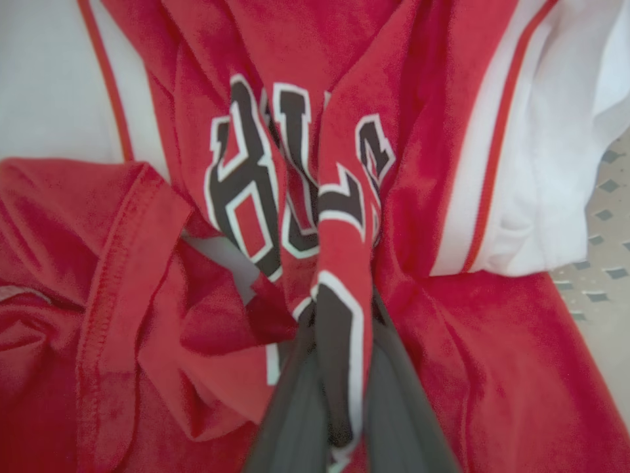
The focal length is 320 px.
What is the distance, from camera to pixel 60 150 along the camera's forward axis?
0.123 metres

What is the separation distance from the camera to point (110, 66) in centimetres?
11.7

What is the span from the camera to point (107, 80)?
118 mm

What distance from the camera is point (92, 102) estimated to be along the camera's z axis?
0.120 m

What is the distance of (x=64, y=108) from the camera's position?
12.0 centimetres

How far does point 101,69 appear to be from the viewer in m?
0.118

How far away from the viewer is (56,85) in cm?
11.9

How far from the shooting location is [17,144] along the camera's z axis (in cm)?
12.0

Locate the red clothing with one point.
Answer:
[338,217]
